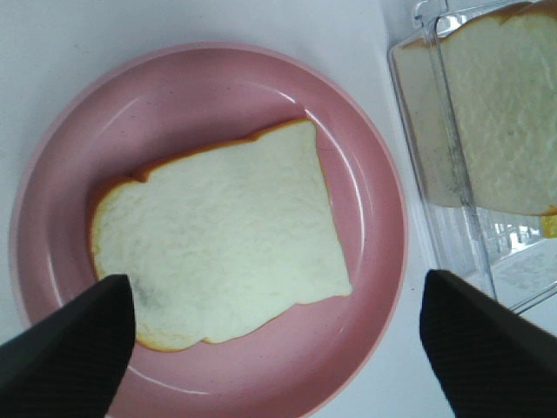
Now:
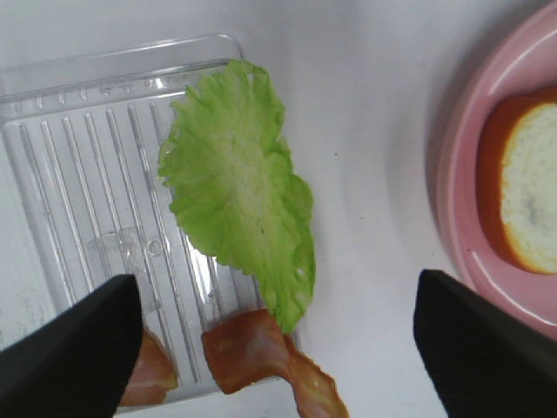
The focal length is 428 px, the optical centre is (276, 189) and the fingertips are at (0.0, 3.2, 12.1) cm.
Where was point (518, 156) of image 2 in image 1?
[107, 241]
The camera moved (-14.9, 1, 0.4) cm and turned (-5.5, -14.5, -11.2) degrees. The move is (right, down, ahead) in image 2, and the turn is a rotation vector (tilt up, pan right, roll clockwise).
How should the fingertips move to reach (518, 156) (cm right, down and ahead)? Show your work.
In image 1: (107, 241)
Lens distortion: small
With the camera's turn undone = (107, 241) rotated by (5.5, 14.5, 11.2) degrees = (221, 176)
Shift in x = 221 - 518 = -297 px
Pixels from centre = 221 - 276 = -55 px
Depth = (focal length × move right - pixels from centre × move ahead) / shift = (428 × (-14.9) - (-55) × 0.4) / (-297) = (-6377.2 - (-22)) / (-297) = -6355.2 / (-297) = 21.4 cm
Right of the camera ≈ 11.9 cm
Down from the camera ≈ -1.7 cm
From the fingertips = (right, down, depth) - fingertips = (11.9, -1.7, 21.4) - (0.0, 3.2, 12.1) = (11.9, -4.9, 9.3) cm
Between the fingers? no
